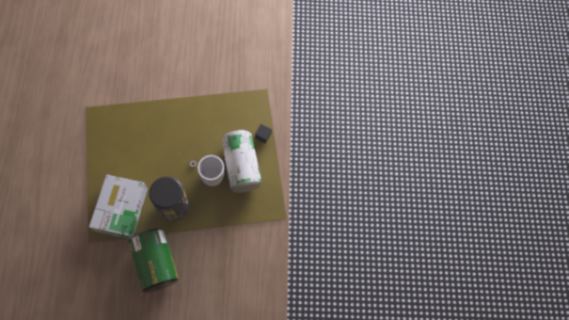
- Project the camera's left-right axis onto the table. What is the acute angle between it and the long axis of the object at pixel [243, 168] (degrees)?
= 78
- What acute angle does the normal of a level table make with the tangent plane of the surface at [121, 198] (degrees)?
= 90
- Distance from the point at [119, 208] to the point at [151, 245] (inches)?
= 4.4
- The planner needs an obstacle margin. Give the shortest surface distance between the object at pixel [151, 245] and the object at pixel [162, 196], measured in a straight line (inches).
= 1.0
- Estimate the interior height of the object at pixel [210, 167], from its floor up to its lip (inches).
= 2.3
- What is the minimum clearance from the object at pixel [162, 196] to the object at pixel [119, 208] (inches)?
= 1.3
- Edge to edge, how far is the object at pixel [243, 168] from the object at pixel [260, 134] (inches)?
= 0.4
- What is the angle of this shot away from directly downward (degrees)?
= 19
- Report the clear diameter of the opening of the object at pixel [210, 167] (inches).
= 1.9
